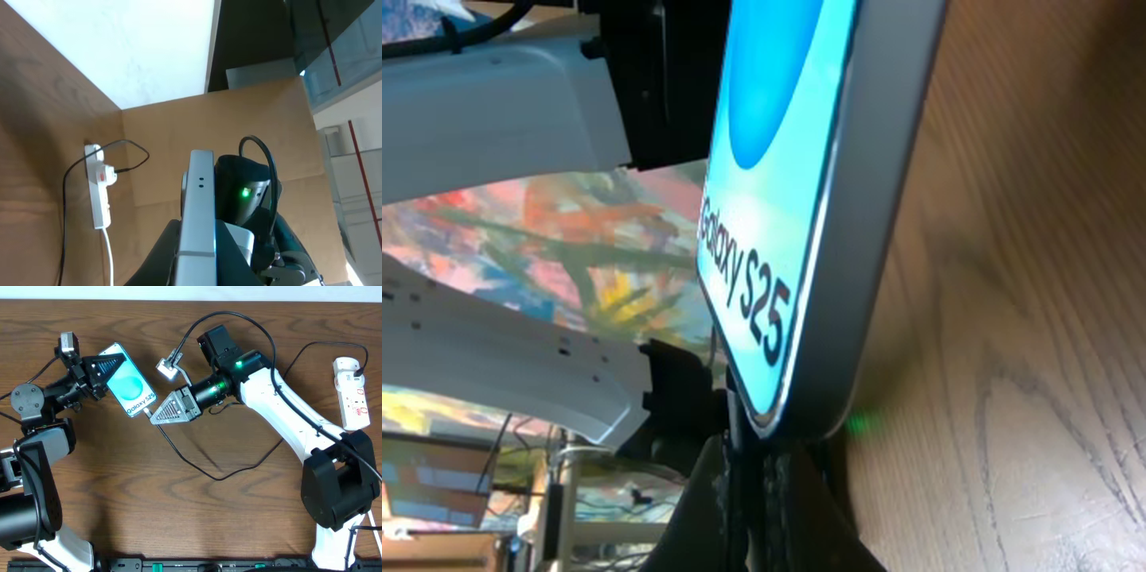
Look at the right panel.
For this image, determine the depth of the surface at (675, 299). A rough figure will do. -> 126 cm
am i right that the phone at (809, 175) is further from camera than the surface at (645, 277) -> no
Please tell me the depth of the surface at (567, 200) as seen from the camera. A rough figure will do. -> 97 cm
Along the viewing direction, how far away is the surface at (1083, 358)? A rough figure will do. -> 26 cm
Find the distance between the surface at (1068, 325) and the camera. A rough figure will do. -> 27 cm
Okay, the surface at (1097, 329) versus the surface at (594, 227): which one's closer to the camera? -> the surface at (1097, 329)
